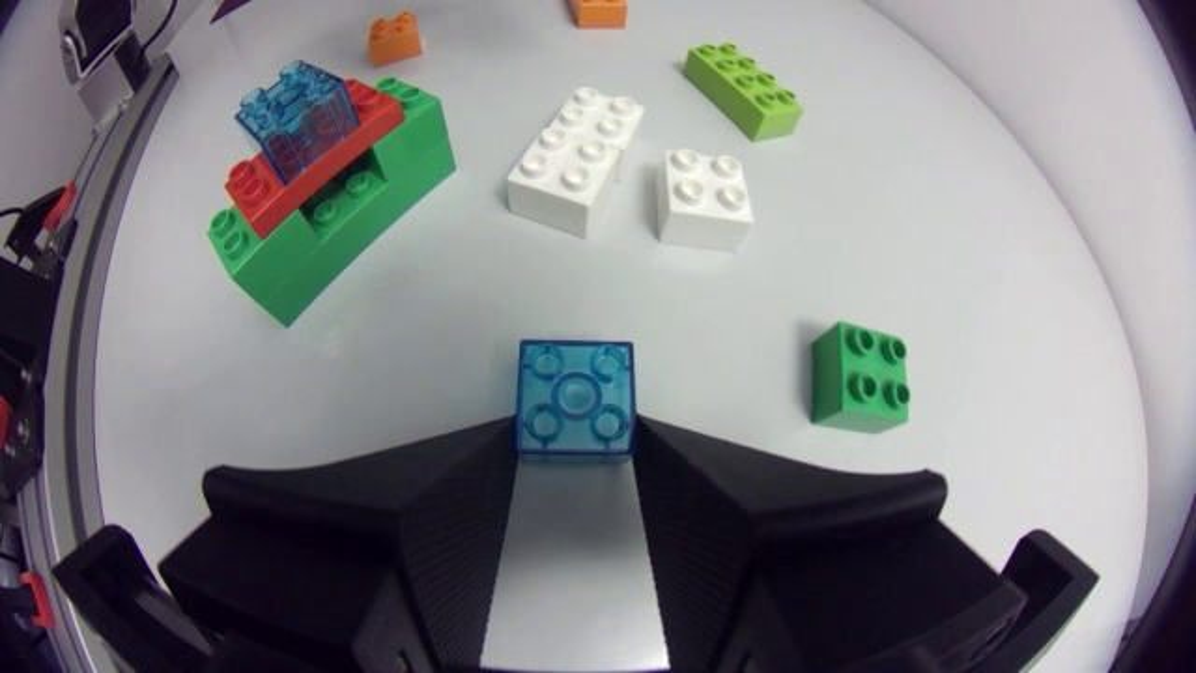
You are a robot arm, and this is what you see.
> Assuming identical actual sizes, which would cover more pixels: the long lime brick located at (x=761, y=105) or the translucent blue brick located at (x=574, y=414)?
the translucent blue brick
> If you extend the line from the long lime brick located at (x=761, y=105) through the translucent blue brick located at (x=574, y=414) beyond the translucent blue brick located at (x=574, y=414), does it keep heading left or right horizontally?
left
> To wedge a folded napkin into the gap between the translucent blue brick located at (x=574, y=414) and the long lime brick located at (x=761, y=105), which side of the long lime brick located at (x=761, y=105) should it go against, from the camera's view: left or right?
left
> A horizontal line sweeps down the photo from the top edge. Which of the translucent blue brick located at (x=574, y=414) or the white brick located at (x=563, y=174) does it touch first?
the white brick
